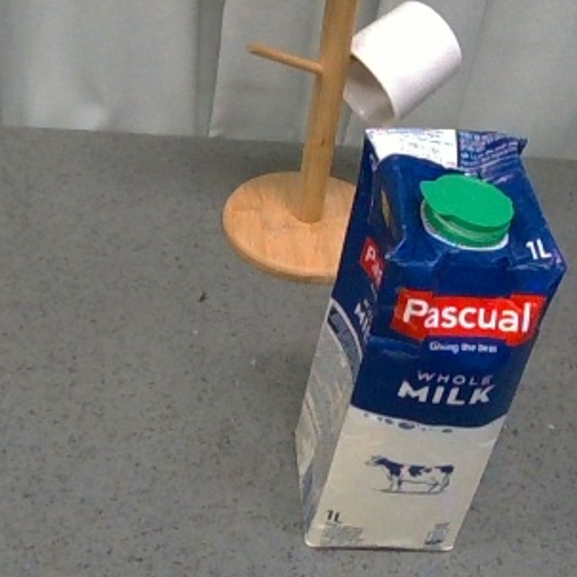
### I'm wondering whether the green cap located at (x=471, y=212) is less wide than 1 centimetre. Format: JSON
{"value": false}

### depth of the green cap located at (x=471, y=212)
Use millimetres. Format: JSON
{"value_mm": 273}

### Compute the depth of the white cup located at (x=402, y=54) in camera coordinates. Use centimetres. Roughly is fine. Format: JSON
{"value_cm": 51}

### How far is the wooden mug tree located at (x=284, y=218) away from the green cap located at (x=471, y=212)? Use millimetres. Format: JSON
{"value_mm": 316}

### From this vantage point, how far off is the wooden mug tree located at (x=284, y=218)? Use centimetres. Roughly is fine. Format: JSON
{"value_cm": 59}

